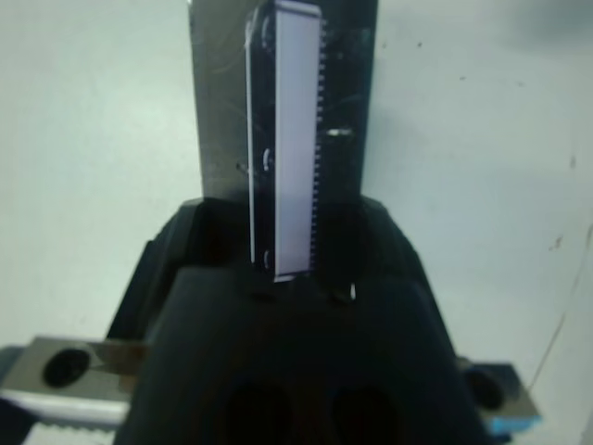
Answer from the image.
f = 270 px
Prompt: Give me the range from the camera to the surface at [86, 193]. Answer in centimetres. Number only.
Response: 16.8

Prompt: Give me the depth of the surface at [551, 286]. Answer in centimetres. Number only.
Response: 16.5

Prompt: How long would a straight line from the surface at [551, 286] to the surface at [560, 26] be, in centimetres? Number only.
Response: 16.1

